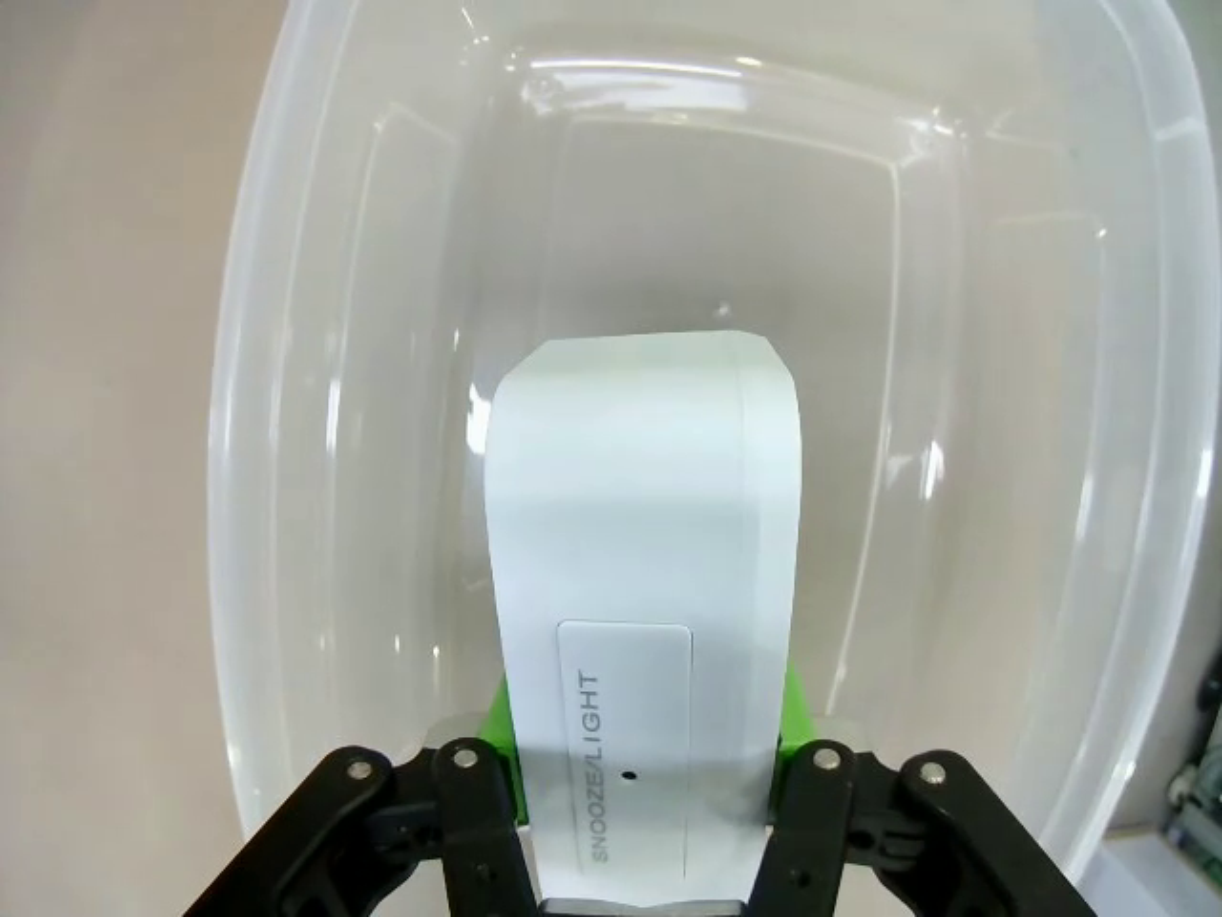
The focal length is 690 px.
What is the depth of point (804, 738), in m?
0.109
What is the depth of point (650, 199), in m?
0.210
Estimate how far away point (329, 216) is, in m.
0.211
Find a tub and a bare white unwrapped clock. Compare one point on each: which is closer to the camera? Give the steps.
Tub: pixel (251, 480), depth ≈ 12.4 cm
Bare white unwrapped clock: pixel (640, 575), depth ≈ 9.4 cm
Compare the depths: 9.4 < 12.4
Closer: bare white unwrapped clock
